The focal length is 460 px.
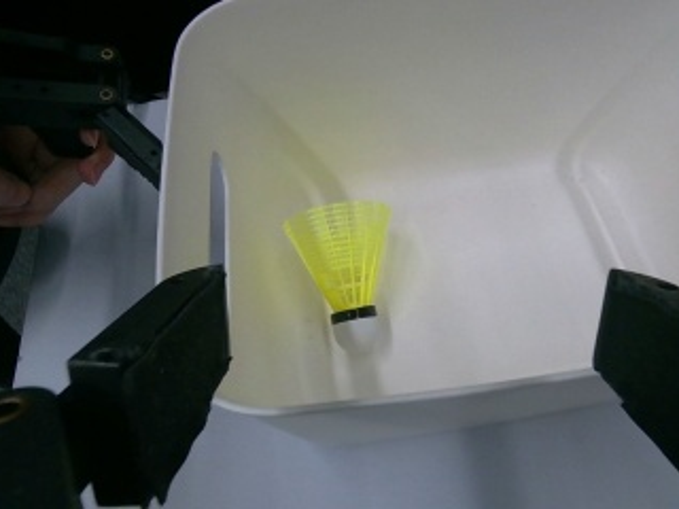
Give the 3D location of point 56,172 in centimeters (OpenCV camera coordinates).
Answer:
(-15.4, -4.5, 25.9)

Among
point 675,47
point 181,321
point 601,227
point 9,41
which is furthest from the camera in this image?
point 601,227

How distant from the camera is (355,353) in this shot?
27.3 cm

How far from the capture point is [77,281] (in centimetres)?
31.5

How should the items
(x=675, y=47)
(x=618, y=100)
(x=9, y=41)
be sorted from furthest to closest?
1. (x=618, y=100)
2. (x=675, y=47)
3. (x=9, y=41)

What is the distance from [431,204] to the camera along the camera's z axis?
1.029 feet

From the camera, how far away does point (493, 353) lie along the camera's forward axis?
0.267 m

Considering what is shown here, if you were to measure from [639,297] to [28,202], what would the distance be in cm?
28.1

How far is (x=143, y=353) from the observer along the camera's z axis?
0.068m

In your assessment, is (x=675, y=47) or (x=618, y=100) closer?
(x=675, y=47)

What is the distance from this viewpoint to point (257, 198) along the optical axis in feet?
0.836

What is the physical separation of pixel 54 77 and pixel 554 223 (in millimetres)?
290

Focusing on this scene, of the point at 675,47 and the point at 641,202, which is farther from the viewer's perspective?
the point at 641,202

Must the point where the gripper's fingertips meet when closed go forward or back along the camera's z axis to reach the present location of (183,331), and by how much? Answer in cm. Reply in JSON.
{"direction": "back", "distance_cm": 3.3}

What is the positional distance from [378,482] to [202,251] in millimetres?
156

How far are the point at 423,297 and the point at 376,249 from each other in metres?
0.048

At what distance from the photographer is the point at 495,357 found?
26.5 centimetres

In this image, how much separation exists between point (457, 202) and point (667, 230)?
127mm

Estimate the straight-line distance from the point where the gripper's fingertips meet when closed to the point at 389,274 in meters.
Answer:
0.185

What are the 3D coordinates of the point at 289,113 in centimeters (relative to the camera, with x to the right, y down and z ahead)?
(-2.8, -8.0, 26.3)

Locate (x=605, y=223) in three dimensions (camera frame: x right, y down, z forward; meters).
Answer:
(0.175, -0.020, 0.293)

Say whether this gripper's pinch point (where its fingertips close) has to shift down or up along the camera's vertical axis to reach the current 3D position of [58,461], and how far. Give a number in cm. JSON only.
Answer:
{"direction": "down", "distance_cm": 1.7}

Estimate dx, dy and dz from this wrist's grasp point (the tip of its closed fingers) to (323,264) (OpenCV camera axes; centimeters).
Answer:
(-2.4, -0.1, 14.8)

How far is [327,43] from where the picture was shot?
0.233 meters

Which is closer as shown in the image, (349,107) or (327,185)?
(349,107)

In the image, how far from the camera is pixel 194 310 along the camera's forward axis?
8.3 centimetres

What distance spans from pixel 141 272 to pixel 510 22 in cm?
26.9
